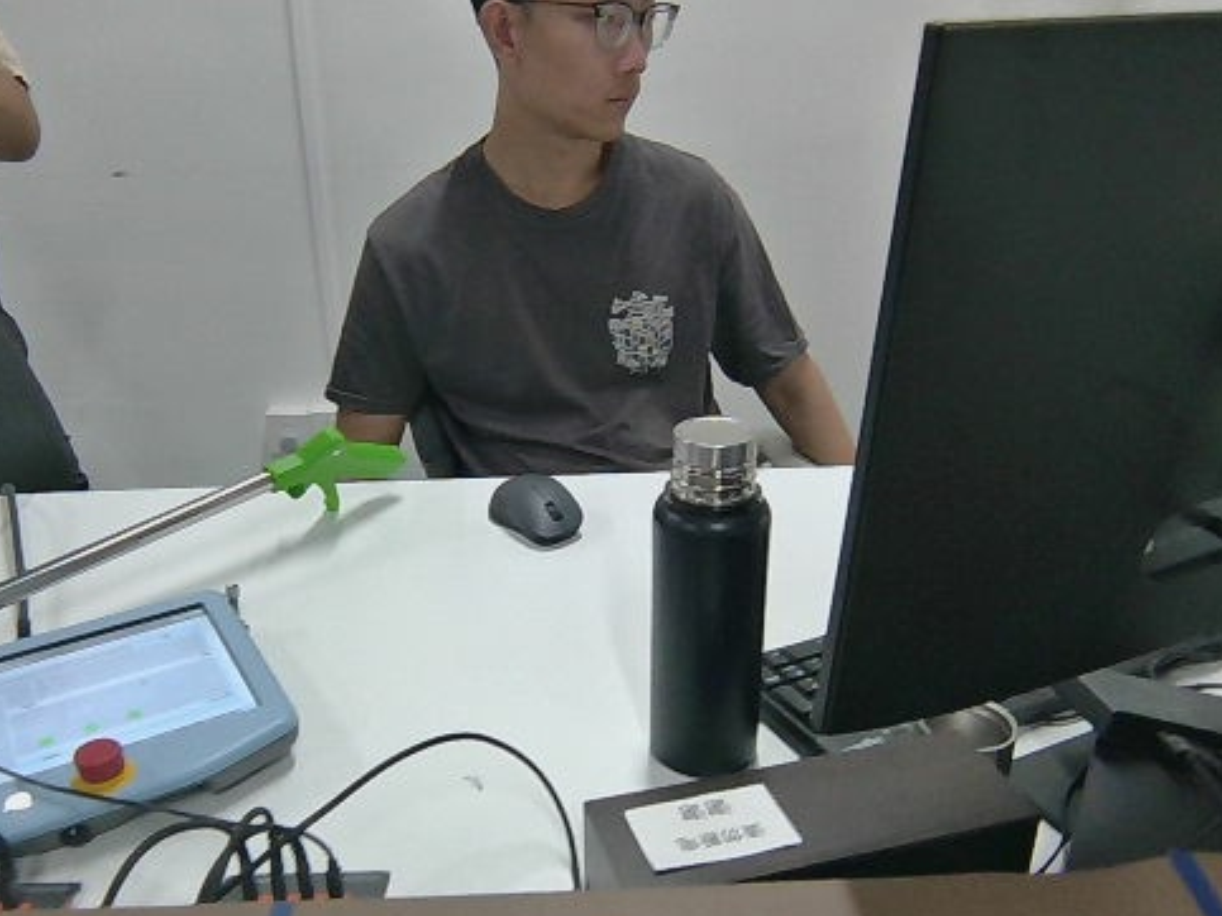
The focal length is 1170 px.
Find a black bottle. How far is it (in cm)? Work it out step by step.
Location: (709, 570)
Edge pixels: (654, 596), (763, 598)
Span in pixels = √((763 − 654)² + (598 − 596)²) = 109 px
Actual span ≈ 6.4 cm
Depth = focal length × actual span ÷ span in pixels = 1170 × 6.4 ÷ 109 = 68.7 cm
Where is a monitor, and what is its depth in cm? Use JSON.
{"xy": [1114, 368], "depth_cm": 50.4}
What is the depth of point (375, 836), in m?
0.71
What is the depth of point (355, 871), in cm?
65.3
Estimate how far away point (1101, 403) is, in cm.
51.3
